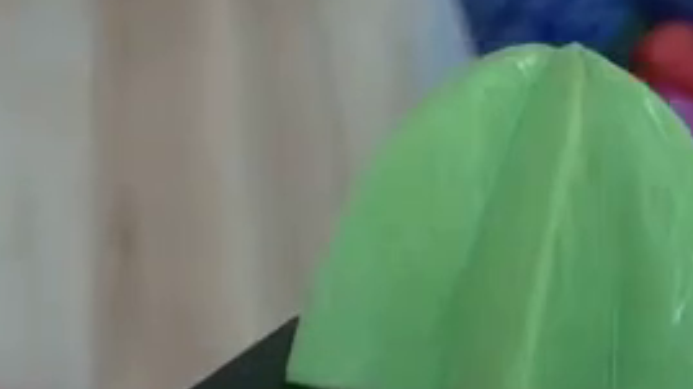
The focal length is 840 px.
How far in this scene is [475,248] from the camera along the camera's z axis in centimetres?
8.1

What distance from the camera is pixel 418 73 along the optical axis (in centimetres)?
28.6

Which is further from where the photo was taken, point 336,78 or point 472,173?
point 336,78

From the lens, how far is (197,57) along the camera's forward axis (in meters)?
0.278

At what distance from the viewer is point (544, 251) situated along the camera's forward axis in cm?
7.7

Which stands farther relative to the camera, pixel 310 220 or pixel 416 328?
pixel 310 220

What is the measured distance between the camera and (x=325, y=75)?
28.1 centimetres

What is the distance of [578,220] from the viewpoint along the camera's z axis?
0.079 metres

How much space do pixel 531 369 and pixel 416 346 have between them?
0.011 meters

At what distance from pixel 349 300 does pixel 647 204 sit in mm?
31

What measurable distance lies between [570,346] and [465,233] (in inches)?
0.60

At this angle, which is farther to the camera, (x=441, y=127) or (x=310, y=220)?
(x=310, y=220)

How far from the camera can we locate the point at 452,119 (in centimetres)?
8.8

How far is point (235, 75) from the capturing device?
0.277 meters

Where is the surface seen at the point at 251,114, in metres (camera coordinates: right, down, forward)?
(-0.029, -0.025, 0.270)

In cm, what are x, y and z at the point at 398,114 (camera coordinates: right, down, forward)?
(1.8, -2.6, 27.7)

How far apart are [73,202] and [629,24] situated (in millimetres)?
173
